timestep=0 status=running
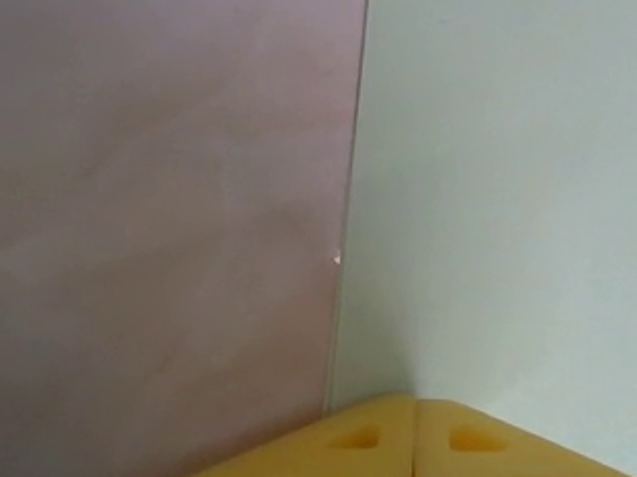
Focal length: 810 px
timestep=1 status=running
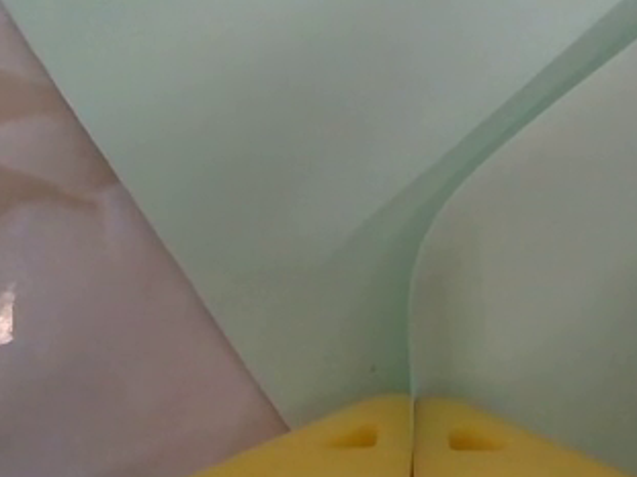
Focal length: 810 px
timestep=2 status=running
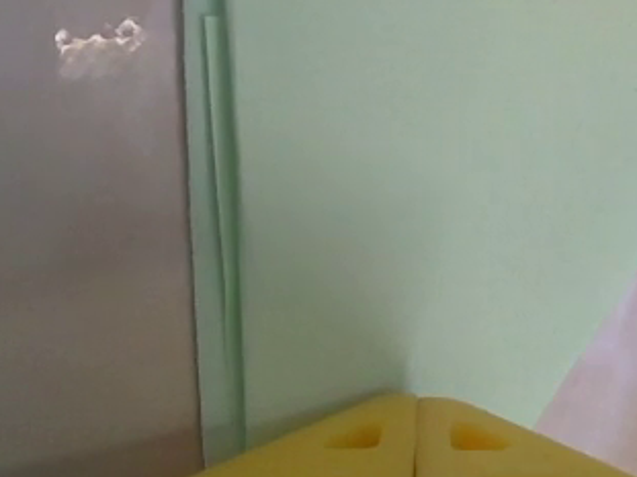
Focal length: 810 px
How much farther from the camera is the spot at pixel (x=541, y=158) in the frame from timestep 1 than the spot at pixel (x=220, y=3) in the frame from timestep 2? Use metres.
0.020 meters
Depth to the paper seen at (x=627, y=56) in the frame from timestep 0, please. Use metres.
0.092 meters
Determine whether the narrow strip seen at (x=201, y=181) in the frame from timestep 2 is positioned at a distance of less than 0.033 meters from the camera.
No
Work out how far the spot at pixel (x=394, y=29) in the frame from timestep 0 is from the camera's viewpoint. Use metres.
0.075 meters
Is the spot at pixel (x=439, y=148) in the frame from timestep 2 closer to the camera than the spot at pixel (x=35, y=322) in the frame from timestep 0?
No
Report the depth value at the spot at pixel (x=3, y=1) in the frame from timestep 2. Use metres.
0.069 meters
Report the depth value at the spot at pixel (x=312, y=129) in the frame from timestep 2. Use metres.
0.085 meters
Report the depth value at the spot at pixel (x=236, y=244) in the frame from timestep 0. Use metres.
0.076 meters
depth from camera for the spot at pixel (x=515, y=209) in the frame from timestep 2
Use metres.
0.099 meters
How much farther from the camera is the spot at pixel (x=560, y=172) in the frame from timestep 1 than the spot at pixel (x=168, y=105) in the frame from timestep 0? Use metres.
0.031 meters
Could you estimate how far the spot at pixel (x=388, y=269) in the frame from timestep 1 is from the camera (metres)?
0.095 meters
